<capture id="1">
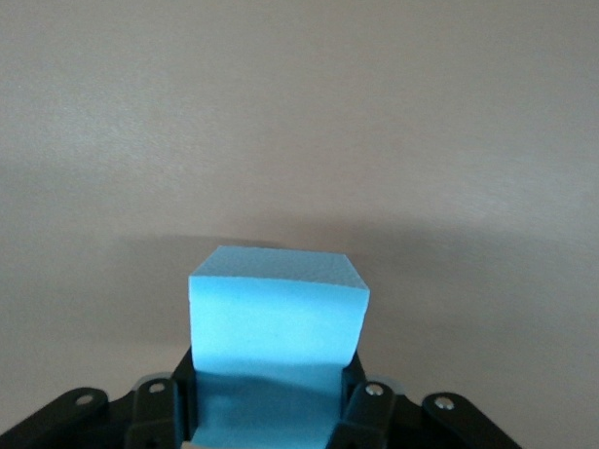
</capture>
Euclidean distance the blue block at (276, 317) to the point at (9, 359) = 20 cm.
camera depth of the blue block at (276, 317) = 12 cm.
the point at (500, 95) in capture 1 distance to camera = 23 cm.
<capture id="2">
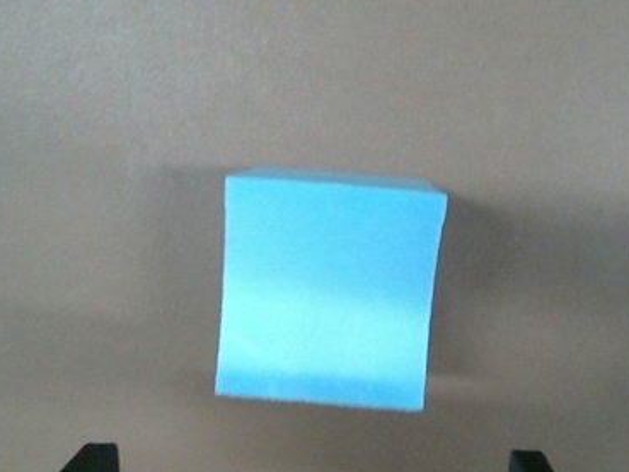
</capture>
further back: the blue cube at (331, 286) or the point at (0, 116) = The point at (0, 116).
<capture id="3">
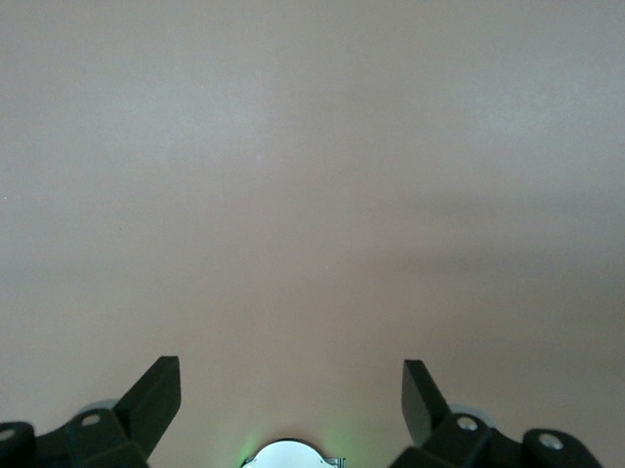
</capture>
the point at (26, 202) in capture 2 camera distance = 24 cm.
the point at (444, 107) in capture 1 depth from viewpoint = 23 cm.
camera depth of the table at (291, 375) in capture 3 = 68 cm.
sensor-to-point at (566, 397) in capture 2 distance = 24 cm.
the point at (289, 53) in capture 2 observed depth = 23 cm.
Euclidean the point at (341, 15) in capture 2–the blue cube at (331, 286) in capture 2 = 10 cm.
